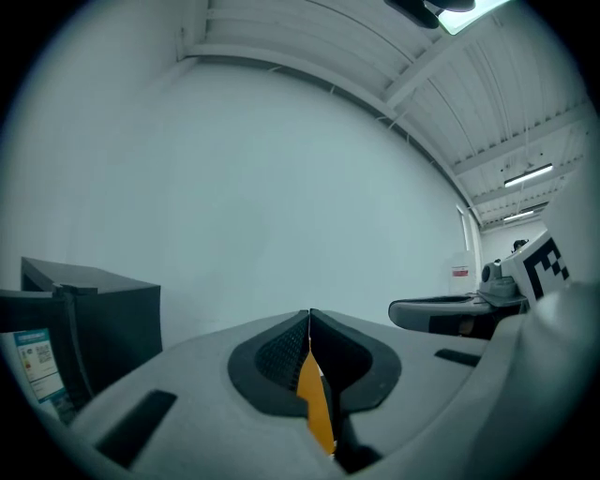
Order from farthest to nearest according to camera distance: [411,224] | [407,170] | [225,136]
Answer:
[407,170], [411,224], [225,136]

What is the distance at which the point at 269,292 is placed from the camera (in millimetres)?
511

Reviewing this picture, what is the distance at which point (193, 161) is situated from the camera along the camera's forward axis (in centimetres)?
47.7

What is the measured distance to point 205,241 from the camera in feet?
1.504

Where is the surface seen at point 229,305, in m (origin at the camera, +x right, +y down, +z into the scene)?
(-0.263, 0.232, 0.450)

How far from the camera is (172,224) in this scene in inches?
16.43

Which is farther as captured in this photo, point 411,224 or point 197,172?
point 411,224

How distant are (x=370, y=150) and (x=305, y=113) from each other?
1.870 feet

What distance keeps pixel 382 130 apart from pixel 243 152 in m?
1.447

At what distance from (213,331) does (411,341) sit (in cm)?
58.8

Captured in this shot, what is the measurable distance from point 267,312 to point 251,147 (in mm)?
735

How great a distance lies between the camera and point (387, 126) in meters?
1.234

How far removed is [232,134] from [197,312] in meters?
0.799

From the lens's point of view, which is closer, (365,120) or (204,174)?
(204,174)

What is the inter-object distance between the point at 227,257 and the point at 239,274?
0.249 feet

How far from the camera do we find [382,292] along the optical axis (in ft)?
2.343

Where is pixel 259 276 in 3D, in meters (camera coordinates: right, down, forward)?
(-0.162, 0.133, 0.509)

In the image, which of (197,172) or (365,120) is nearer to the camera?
(197,172)

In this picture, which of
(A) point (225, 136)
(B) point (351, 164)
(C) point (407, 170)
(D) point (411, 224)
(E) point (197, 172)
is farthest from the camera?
(C) point (407, 170)

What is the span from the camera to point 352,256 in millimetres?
678

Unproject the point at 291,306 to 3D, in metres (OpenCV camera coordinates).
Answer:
(-0.045, 0.259, 0.529)

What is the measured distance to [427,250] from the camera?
3.282 ft

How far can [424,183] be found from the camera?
1.270m
